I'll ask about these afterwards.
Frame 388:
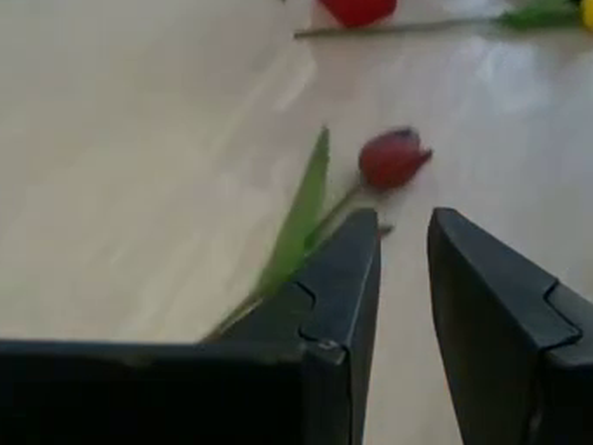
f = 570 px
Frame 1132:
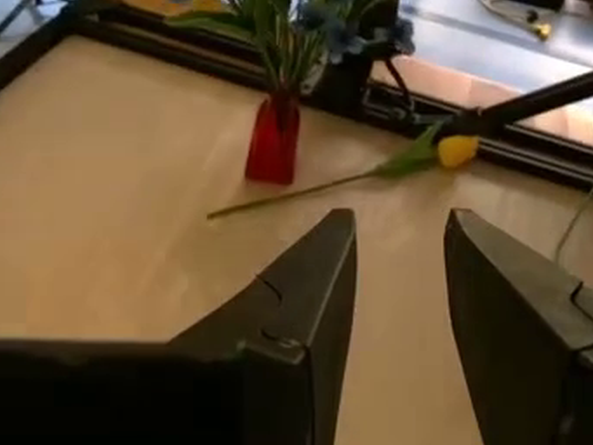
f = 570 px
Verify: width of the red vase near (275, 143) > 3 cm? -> Yes
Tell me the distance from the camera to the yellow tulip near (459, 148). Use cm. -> About 67.0 cm
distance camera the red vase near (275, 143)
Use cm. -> About 56.7 cm
